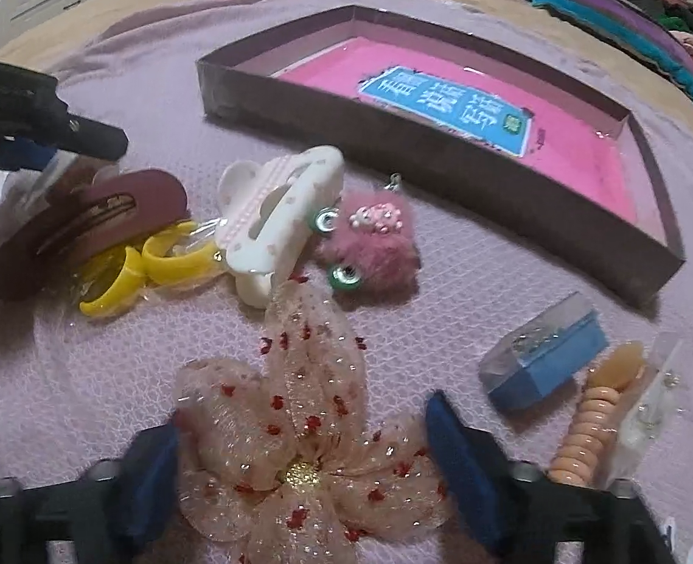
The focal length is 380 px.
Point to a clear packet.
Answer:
(647,419)

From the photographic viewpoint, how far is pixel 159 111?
0.741 feet

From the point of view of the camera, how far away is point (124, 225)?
14.0cm

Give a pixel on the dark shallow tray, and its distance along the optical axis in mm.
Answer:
(379, 139), 177 mm

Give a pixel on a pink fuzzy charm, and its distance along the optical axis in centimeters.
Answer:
(373, 248), 13.3 centimeters

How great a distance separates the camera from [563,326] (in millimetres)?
117

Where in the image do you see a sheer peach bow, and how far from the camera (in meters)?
(300, 437), 0.096 meters

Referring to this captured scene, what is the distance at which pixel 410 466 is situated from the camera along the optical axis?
97mm

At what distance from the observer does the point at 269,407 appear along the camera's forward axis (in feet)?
0.33

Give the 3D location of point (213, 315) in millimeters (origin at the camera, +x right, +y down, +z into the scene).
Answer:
(-51, 13, 138)

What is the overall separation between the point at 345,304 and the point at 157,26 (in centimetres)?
40.5

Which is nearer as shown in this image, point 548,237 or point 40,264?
point 40,264

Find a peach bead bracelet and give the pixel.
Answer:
(592, 419)

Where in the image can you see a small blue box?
[544,364]

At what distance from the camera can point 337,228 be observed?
5.47 inches

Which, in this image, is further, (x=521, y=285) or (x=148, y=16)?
(x=148, y=16)

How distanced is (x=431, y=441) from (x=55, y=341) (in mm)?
153

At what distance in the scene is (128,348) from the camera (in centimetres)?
12.6

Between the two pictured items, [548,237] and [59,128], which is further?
[548,237]

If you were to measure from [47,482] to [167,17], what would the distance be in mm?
490

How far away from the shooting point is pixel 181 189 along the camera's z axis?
159 mm

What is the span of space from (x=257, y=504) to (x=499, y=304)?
12.1cm

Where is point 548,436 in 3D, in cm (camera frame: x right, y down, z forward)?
(8.0, 5.8, 12.1)
